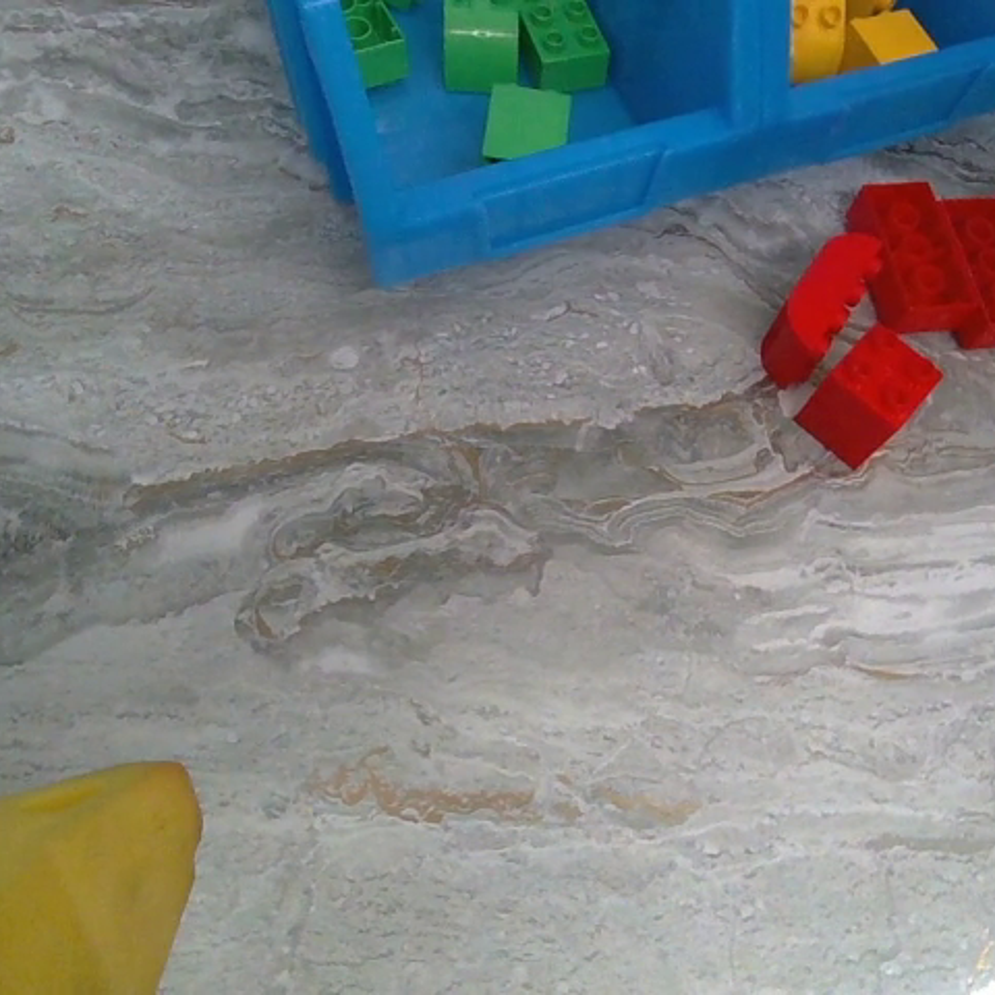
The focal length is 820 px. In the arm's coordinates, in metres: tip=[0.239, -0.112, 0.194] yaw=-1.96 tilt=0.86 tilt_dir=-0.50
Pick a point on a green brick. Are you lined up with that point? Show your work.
Green brick: pixel (525, 119)
Spot straight below the gripper: (529, 834)
Offset right in the image ≈ -0.011 m
Offset up in the image ≈ 0.258 m
Image right, in the arm's axes = (cos(yaw), sin(yaw)) = (cos(-1.96), sin(-1.96)) = (-0.379, -0.925)
Image up, in the arm's axes = (-sin(yaw), cos(yaw)) = (0.925, -0.379)
Move = offset right × image right + offset up × image up = -0.011 × (-0.379, -0.925) + 0.258 × (0.925, -0.379) = (0.243, -0.088) m
Goal = tip + move = (0.239, -0.112) + (0.243, -0.088) = (0.482, -0.200) m
Distance to move = √(0.243² + (-0.088)²) = 0.258 m
Lined up (within 0.02 m)? 0.258 ≥ 0.02, so no
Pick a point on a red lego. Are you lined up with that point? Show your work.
Red lego: pixel (815, 311)
Spot straight below the gripper: (529, 834)
Offset right in the image ≈ 0.101 m
Offset up in the image ≈ 0.181 m
Image right, in the arm's axes = (cos(yaw), sin(yaw)) = (cos(-1.96), sin(-1.96)) = (-0.379, -0.925)
Image up, in the arm's axes = (-sin(yaw), cos(yaw)) = (0.925, -0.379)
Move = offset right × image right + offset up × image up = 0.101 × (-0.379, -0.925) + 0.181 × (0.925, -0.379) = (0.129, -0.162) m
Goal = tip + move = (0.239, -0.112) + (0.129, -0.162) = (0.368, -0.274) m
Distance to move = √(0.129² + (-0.162)²) = 0.207 m
Lined up (within 0.02 m)? 0.207 ≥ 0.02, so no
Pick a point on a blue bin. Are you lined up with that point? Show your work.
Blue bin: pixel (699, 112)
Spot straight below the gripper: (529, 834)
Offset right in the image ≈ 0.053 m
Offset up in the image ≈ 0.248 m
Image right, in the arm's axes = (cos(yaw), sin(yaw)) = (cos(-1.96), sin(-1.96)) = (-0.379, -0.925)
Image up, in the arm's axes = (-sin(yaw), cos(yaw)) = (0.925, -0.379)
Move = offset right × image right + offset up × image up = 0.053 × (-0.379, -0.925) + 0.248 × (0.925, -0.379) = (0.209, -0.143) m
Goal = tip + move = (0.239, -0.112) + (0.209, -0.143) = (0.448, -0.255) m
Distance to move = √(0.209² + (-0.143)²) = 0.253 m
Lined up (within 0.02 m)? 0.253 ≥ 0.02, so no
